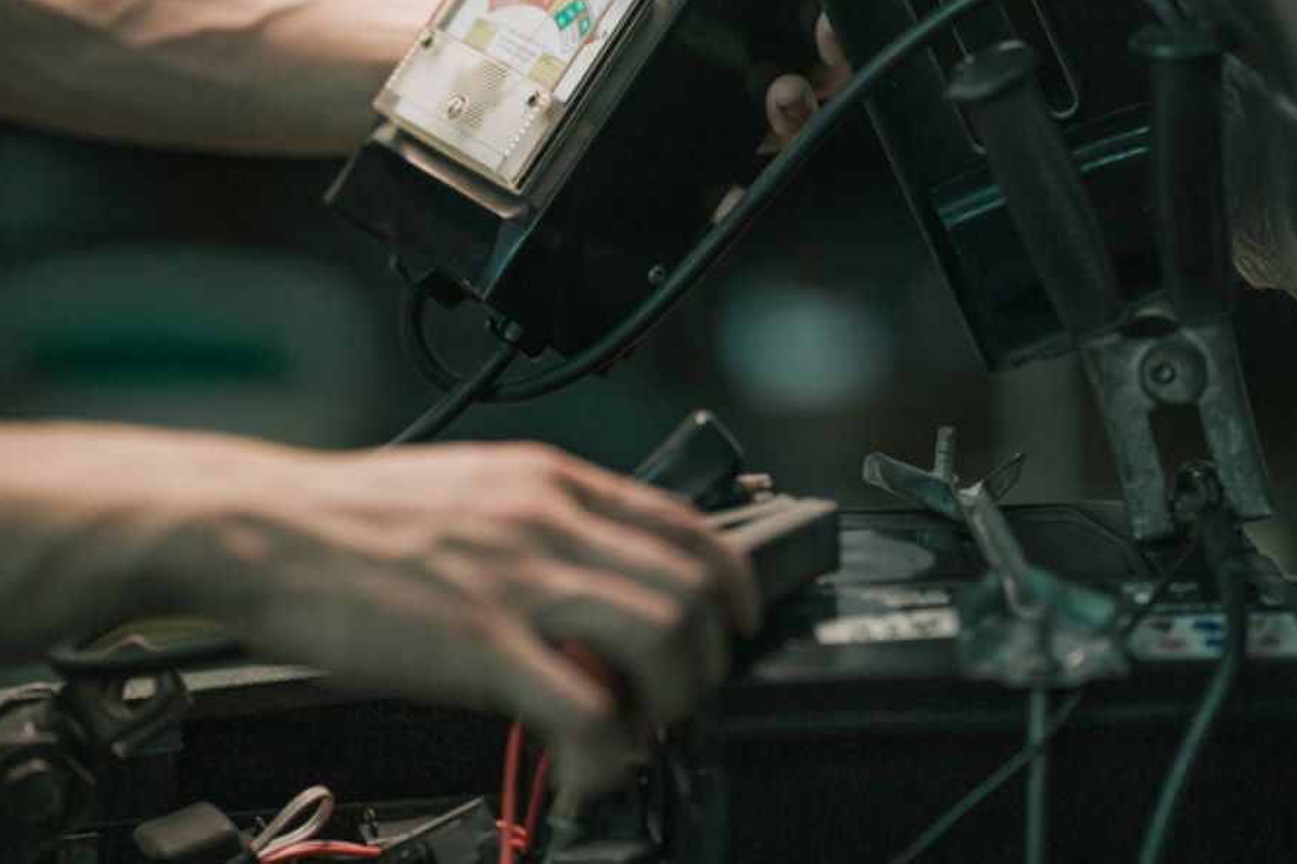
What distance is the rubber grip at (1040, 192) from the camera at? Answer in a sentence.
The rubber grip at (1040, 192) has a depth from the camera of 71.9 cm.
Please estimate how far the device handle at (1189, 170) lies from the rubber grip at (1040, 192). Reply in plain English.
Straight-line distance, the device handle at (1189, 170) to the rubber grip at (1040, 192): 4.4 cm.
Range to the tool on battery at (1088, 266)? Answer in a sentence.
The distance between the camera and the tool on battery at (1088, 266) comes out to 72.6 cm.
So is the device handle at (1189, 170) further from the camera than 140 cm, would you say? Yes or no?
no
What distance separates the surface at (996, 293) from the camera? Answer in a sentence.
From the lens, the surface at (996, 293) is about 78.7 cm away.
